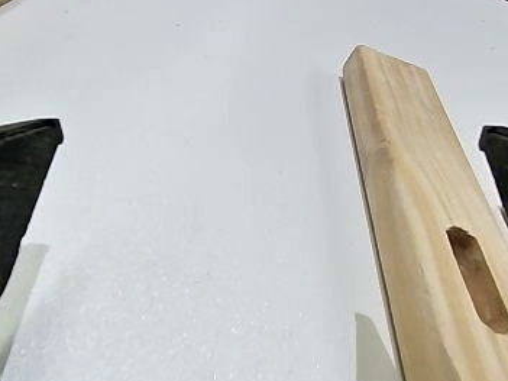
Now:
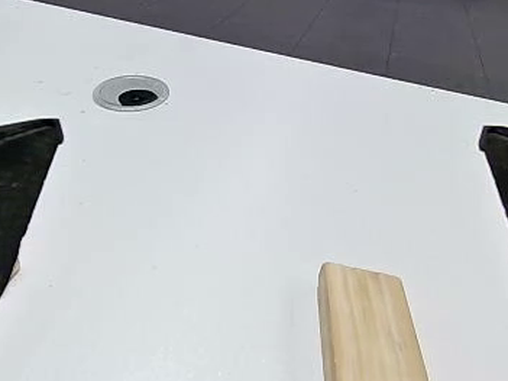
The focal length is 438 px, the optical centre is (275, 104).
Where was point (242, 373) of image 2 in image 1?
[274, 116]
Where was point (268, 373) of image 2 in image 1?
[299, 121]
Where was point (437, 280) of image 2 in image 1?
[444, 96]
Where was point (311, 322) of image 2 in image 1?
[336, 97]
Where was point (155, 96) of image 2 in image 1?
out of view
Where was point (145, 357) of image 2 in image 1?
[176, 85]
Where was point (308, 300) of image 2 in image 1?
[331, 83]
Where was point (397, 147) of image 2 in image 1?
[404, 1]
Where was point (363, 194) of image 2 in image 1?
[376, 26]
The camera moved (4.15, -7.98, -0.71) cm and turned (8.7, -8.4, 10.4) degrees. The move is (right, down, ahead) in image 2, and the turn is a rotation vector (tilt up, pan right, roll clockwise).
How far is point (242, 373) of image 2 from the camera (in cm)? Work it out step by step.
In image 1: (274, 116)
Lens distortion: small
Corrected for the turn = (274, 116) rotated by (-8.7, 8.4, -10.4) degrees = (347, 178)
Disparity in y = 178 − 373 = -195 px
Pixels from centre = 178 − 104 = 74 px
Depth = (focal length × move down − pixels from centre × move ahead) ÷ disparity = (438 × (-7.98) − 74 × (-0.71)) ÷ (-195) = (-3495.24 − (-52.54)) ÷ (-195) = -3442.7 ÷ (-195) = 17.7 cm
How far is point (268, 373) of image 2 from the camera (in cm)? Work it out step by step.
In image 1: (299, 121)
Lens distortion: small
Corrected for the turn = (299, 121) rotated by (-8.7, 8.4, -10.4) degrees = (374, 178)
Disparity in y = 178 − 373 = -195 px
Pixels from centre = 178 − 104 = 74 px
Depth = (focal length × move down − pixels from centre × move ahead) ÷ disparity = (438 × (-7.98) − 74 × (-0.71)) ÷ (-195) = (-3495.24 − (-52.54)) ÷ (-195) = -3442.7 ÷ (-195) = 17.7 cm
